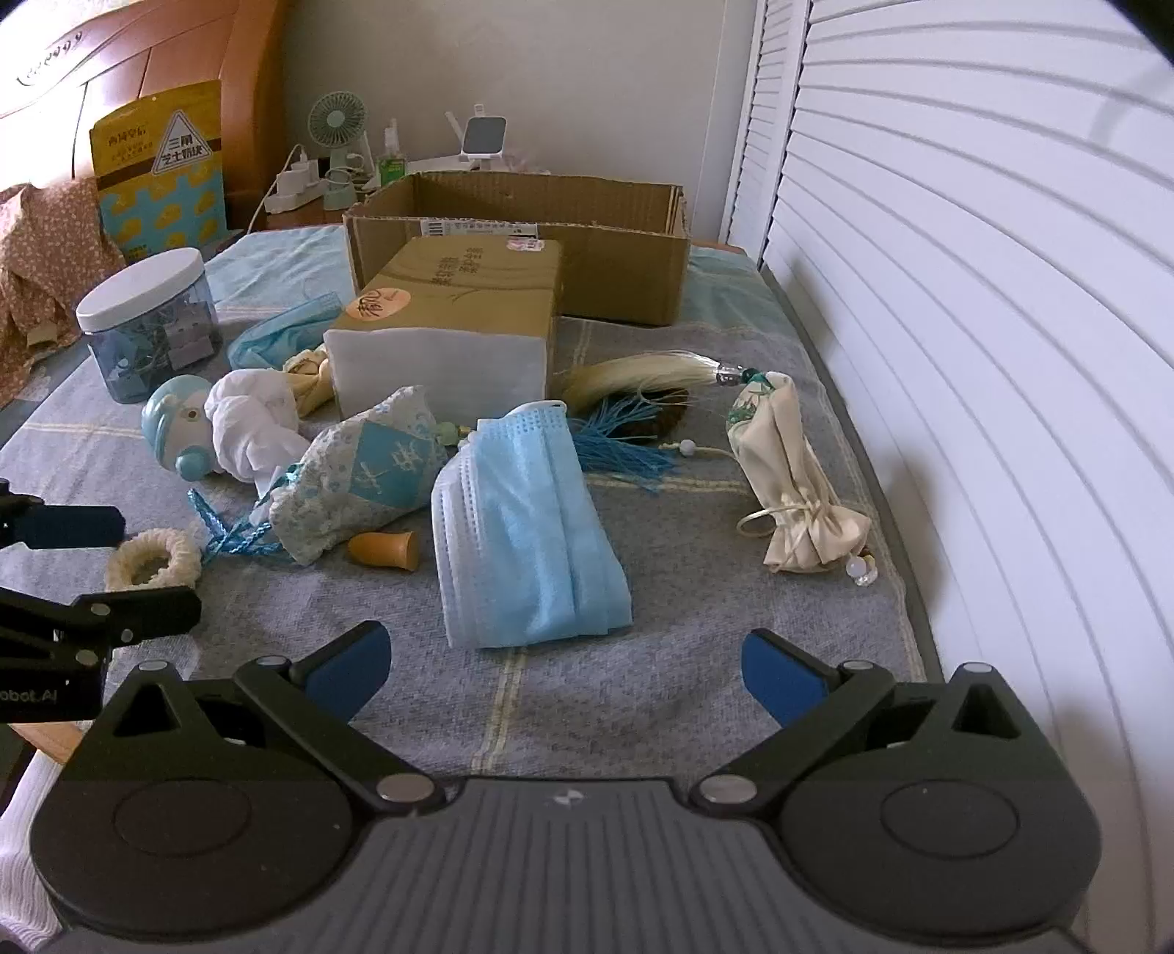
From the camera's viewpoint, should the cream drawstring pouch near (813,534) be moved right or left to close the sideways gap to the pale-blue pleated face mask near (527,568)?
A: right
B: left
B

Is the cream drawstring pouch closer to the image's right edge than to its left edge?
A: no
B: yes
B

